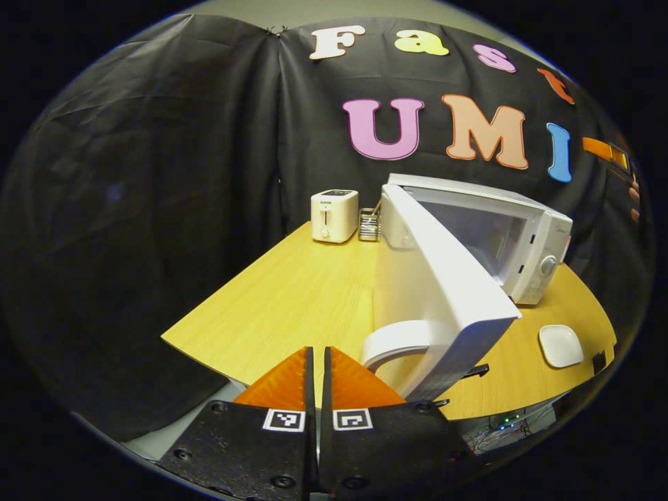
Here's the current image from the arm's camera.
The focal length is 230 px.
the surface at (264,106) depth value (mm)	694
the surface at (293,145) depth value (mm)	827
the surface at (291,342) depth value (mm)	322
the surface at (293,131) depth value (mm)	798
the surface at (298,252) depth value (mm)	635
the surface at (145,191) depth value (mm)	382
